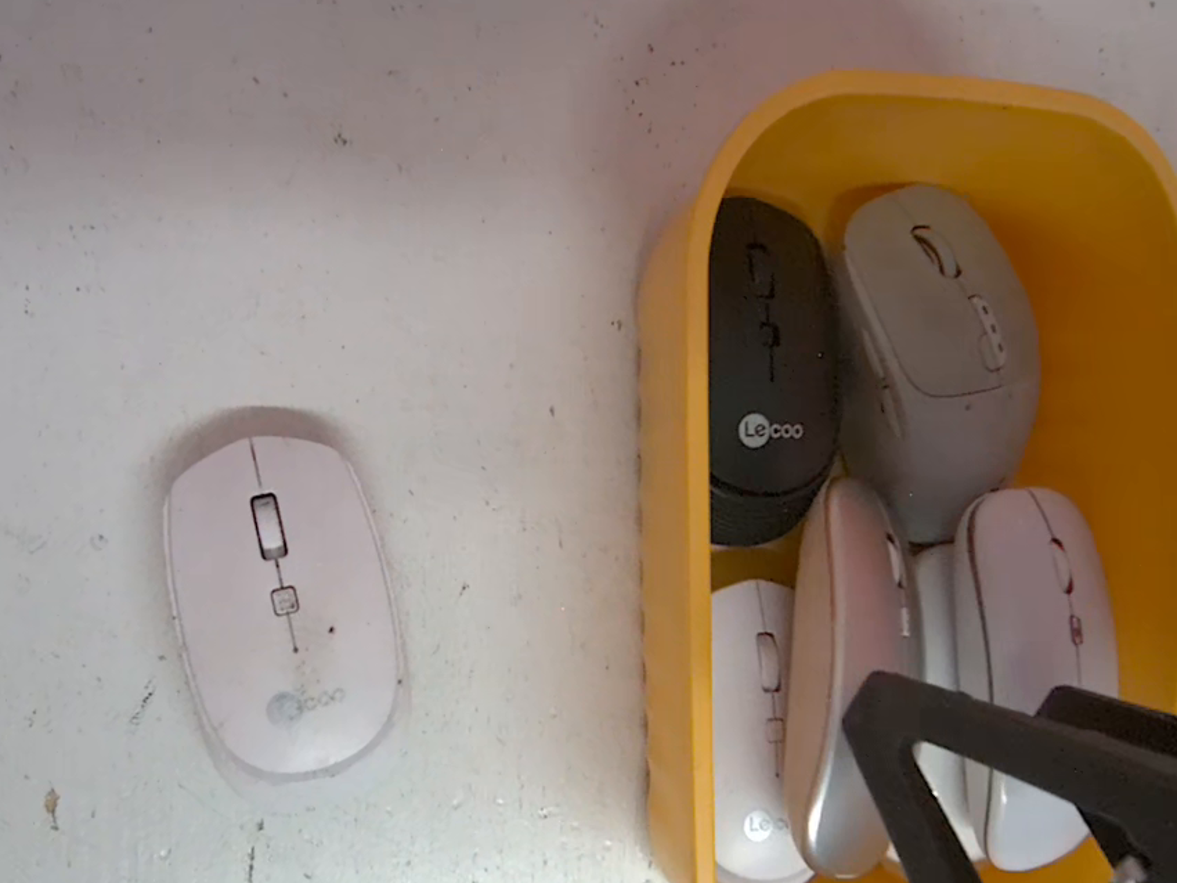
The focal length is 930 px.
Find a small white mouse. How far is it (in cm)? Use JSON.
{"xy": [267, 525], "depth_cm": 24.9}
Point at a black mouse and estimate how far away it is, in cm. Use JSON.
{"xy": [765, 259], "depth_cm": 28.0}
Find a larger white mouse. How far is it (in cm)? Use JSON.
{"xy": [1033, 599], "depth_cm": 28.3}
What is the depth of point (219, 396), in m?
0.263
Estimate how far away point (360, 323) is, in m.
0.270
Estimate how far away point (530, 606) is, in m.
0.291
